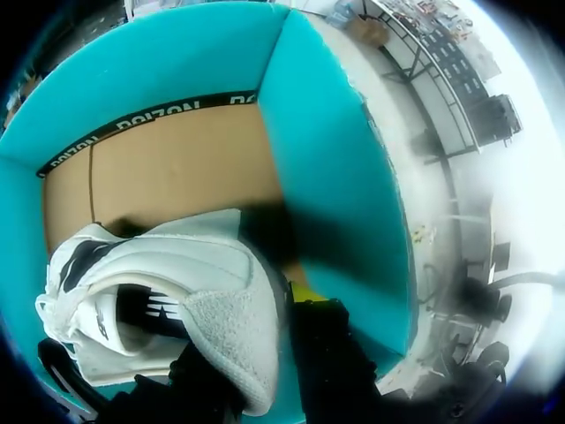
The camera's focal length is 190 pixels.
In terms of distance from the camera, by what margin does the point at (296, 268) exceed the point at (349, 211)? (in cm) How much farther the point at (296, 268) is than the point at (349, 211) from the camera: 10 centimetres.
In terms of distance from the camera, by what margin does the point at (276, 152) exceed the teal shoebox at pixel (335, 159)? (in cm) How much farther the point at (276, 152) is than the teal shoebox at pixel (335, 159) from the camera: 9 centimetres.
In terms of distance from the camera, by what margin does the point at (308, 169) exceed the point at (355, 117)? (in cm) How much farther the point at (308, 169) is than the point at (355, 117) from the camera: 7 centimetres.
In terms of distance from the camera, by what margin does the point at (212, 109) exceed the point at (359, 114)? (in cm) How much farther the point at (212, 109) is than the point at (359, 114) from the camera: 12 centimetres.
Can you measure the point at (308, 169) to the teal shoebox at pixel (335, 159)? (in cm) In the real scene, the point at (308, 169) and the teal shoebox at pixel (335, 159) are separated by 4 centimetres, point to point.
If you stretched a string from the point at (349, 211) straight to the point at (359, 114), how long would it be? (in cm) The point at (349, 211) and the point at (359, 114) are 6 centimetres apart.
